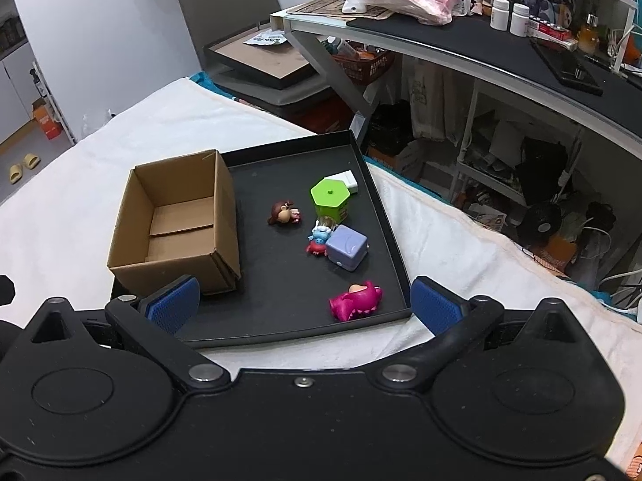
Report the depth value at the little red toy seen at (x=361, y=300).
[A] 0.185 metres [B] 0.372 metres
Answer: [B] 0.372 metres
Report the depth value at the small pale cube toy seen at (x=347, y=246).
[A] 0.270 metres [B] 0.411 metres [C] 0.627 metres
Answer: [B] 0.411 metres
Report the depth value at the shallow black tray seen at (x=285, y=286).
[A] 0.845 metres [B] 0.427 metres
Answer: [B] 0.427 metres
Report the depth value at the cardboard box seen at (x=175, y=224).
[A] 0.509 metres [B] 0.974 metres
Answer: [A] 0.509 metres
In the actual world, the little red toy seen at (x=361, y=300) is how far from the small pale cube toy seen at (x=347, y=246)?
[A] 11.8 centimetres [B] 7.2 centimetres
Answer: [B] 7.2 centimetres
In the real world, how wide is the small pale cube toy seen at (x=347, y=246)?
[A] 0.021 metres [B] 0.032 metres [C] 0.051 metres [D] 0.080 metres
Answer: [C] 0.051 metres
